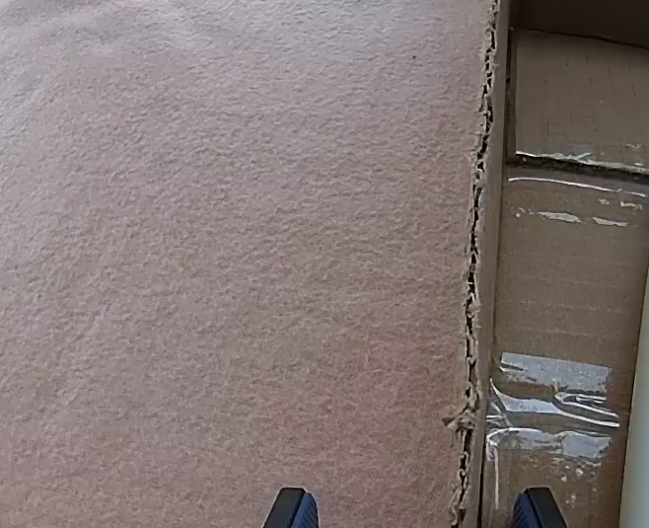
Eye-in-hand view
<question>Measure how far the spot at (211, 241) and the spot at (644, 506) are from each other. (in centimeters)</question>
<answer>13.6 centimeters</answer>
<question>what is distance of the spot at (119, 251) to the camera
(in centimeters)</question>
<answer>18.3 centimeters</answer>
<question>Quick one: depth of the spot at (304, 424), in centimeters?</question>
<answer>14.3 centimeters</answer>
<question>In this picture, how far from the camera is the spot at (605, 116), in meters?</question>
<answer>0.185 meters</answer>
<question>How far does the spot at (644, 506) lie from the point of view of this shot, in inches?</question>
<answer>3.8 inches</answer>
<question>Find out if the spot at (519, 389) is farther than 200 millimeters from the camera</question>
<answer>no</answer>
